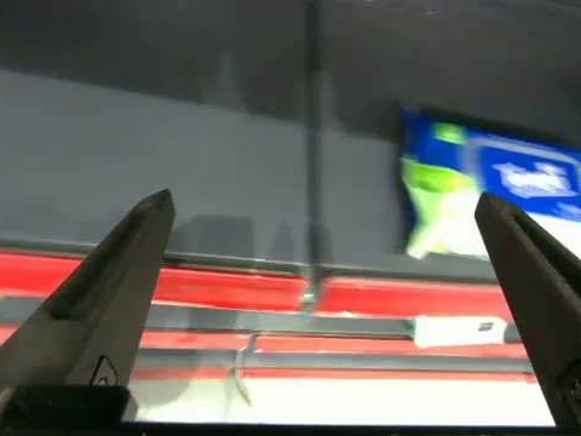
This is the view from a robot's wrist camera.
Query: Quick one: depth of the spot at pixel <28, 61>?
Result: About 0.311 m.
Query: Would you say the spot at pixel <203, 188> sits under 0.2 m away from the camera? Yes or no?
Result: No.
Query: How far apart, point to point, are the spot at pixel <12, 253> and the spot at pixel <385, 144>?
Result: About 0.305 m.
